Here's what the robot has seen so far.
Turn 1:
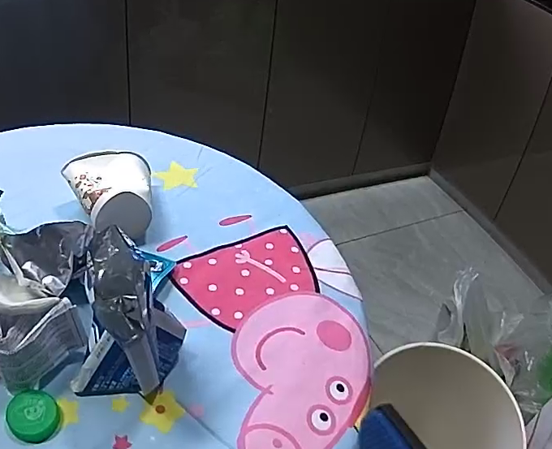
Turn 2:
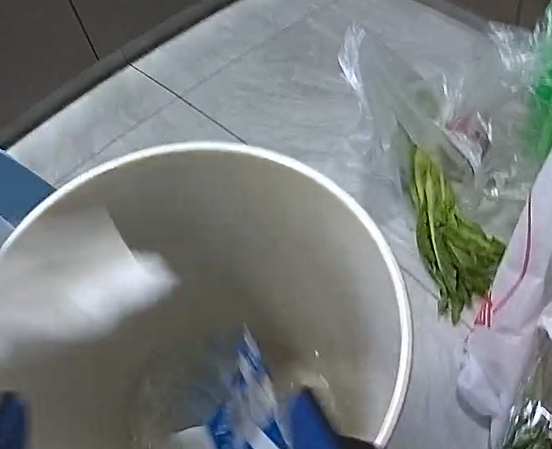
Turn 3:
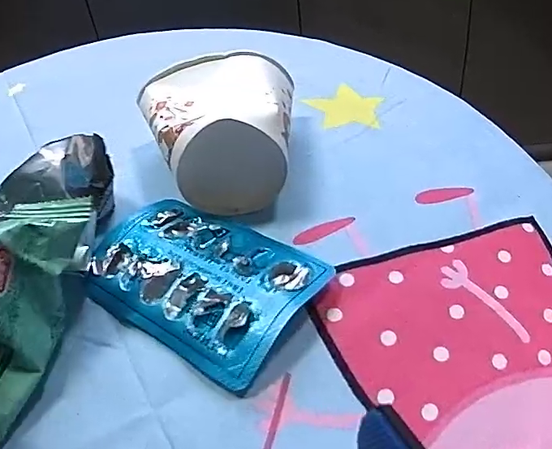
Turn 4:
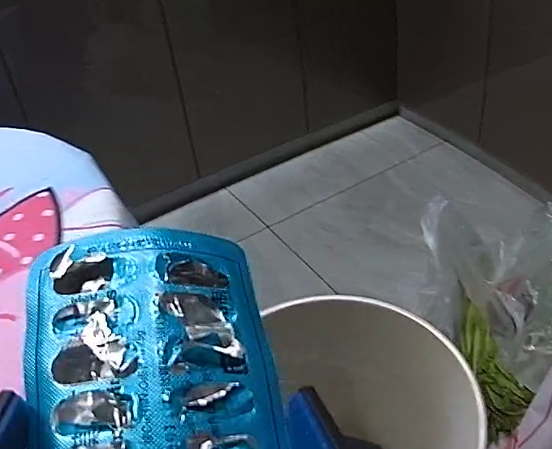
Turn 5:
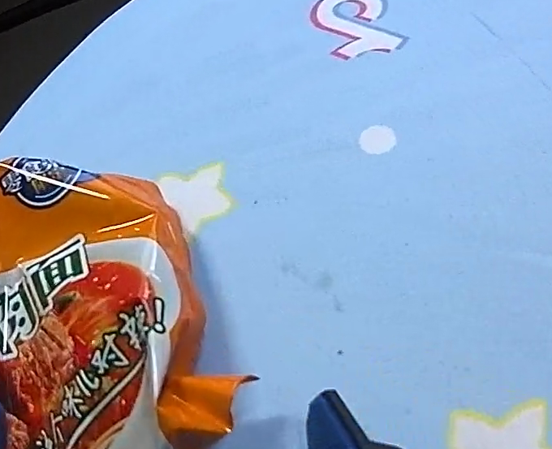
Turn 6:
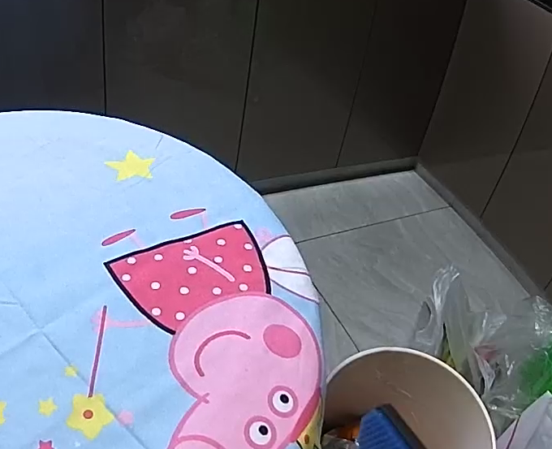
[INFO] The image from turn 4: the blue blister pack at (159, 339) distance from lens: 11.6 cm
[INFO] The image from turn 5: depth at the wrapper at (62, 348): 12.0 cm
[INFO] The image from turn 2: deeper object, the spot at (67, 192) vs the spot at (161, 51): The spot at (161, 51)
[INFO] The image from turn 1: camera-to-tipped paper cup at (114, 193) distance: 39.1 cm
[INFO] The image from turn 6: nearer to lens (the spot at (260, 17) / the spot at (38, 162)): The spot at (38, 162)
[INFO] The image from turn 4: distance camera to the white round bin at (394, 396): 38.6 cm
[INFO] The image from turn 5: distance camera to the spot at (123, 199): 14.4 cm
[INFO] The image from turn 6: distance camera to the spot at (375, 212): 144.4 cm
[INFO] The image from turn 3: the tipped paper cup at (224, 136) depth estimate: 20.7 cm
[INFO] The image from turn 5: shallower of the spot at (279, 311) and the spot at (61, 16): The spot at (279, 311)
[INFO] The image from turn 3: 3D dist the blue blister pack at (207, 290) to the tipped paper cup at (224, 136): 6.5 cm
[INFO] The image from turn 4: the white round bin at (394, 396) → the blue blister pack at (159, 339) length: 31.9 cm
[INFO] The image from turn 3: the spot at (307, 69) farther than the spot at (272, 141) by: 12.2 cm
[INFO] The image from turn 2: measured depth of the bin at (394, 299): 18.5 cm
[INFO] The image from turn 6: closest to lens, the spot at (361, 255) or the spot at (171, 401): The spot at (171, 401)
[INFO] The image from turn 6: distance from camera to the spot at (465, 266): 135.3 cm
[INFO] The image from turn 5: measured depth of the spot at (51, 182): 14.5 cm
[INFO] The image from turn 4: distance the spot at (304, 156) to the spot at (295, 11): 40.3 cm
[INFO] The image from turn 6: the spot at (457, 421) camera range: 47.4 cm
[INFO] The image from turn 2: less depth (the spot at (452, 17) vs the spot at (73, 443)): The spot at (73, 443)
